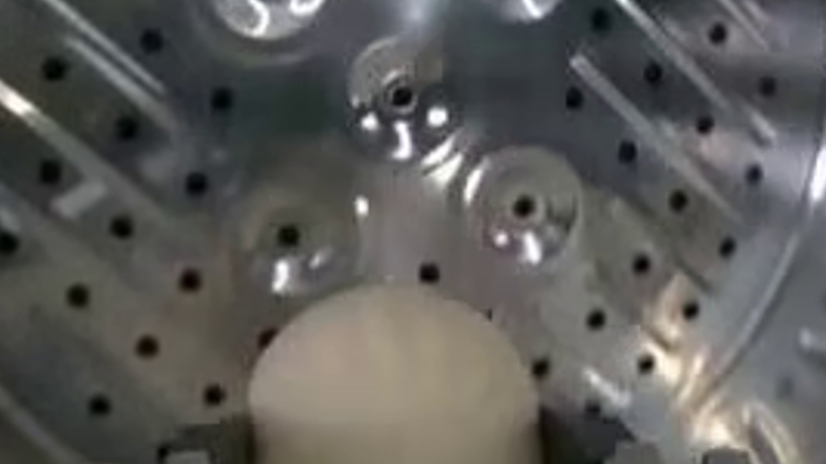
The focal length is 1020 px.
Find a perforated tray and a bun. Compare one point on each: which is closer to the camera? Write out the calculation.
Perforated tray: at (400, 69), depth ≈ 29.2 cm
Bun: at (400, 416), depth ≈ 22.0 cm
Comparison: 22.0 < 29.2
Closer to the camera: bun
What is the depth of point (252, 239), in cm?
29.3
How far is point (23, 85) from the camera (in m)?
0.27
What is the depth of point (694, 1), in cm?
31.0
